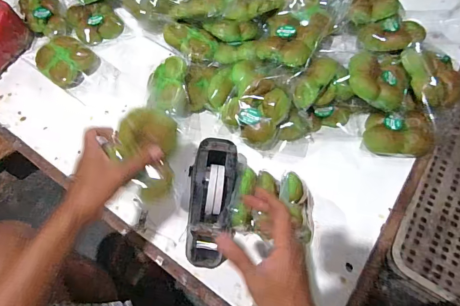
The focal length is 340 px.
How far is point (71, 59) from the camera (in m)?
0.742
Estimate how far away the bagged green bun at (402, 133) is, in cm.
67.5
